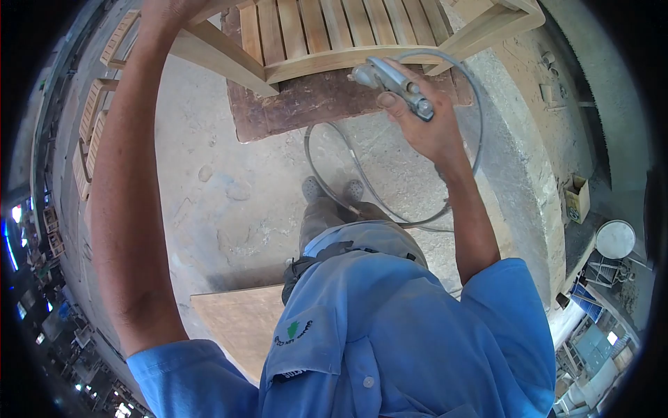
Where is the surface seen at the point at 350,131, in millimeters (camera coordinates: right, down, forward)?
(91, -480, 1111)

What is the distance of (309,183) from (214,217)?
708mm

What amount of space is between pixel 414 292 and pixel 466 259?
3.93 inches

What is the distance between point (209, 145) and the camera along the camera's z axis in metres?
1.131

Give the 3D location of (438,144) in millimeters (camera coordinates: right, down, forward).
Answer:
(113, -81, 203)

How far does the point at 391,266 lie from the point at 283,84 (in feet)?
1.726

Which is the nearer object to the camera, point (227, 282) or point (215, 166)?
point (215, 166)

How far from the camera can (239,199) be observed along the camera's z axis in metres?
1.245

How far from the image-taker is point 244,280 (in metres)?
1.440

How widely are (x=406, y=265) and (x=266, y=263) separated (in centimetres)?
121.8

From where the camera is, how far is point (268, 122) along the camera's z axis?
53.0cm

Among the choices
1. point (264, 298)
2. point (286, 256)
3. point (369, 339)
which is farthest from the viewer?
point (286, 256)

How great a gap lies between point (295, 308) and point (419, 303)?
0.550 feet

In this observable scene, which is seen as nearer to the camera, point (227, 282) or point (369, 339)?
point (369, 339)

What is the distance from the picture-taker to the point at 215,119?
1.089m

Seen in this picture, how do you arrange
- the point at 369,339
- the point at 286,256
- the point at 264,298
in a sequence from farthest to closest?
1. the point at 286,256
2. the point at 264,298
3. the point at 369,339

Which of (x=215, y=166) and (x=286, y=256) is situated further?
(x=286, y=256)

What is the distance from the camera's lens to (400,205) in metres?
1.256

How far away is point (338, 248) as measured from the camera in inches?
18.58

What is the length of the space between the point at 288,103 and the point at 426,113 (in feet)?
1.442

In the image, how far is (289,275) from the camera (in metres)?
0.553

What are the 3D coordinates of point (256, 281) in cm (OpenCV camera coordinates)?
(-56.2, 45.1, 144.4)

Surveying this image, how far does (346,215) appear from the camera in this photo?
1.030 meters
